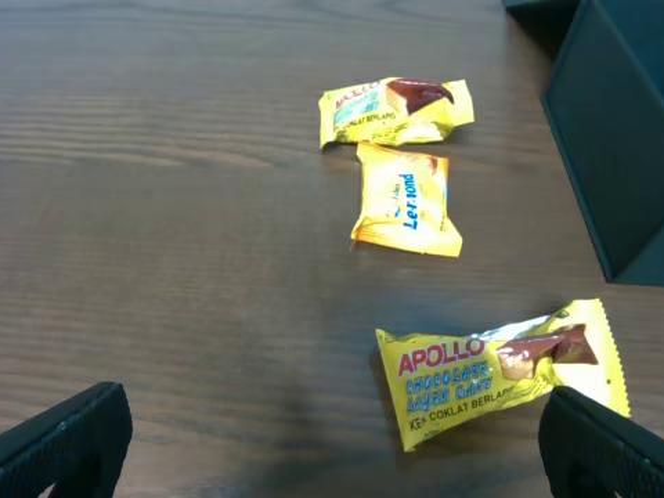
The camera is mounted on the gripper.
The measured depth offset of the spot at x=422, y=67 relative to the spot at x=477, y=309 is 14.7cm.
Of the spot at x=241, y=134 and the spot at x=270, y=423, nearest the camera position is the spot at x=270, y=423.
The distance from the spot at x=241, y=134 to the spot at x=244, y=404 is 19.9cm.
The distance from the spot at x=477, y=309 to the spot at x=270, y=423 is 12.1cm.
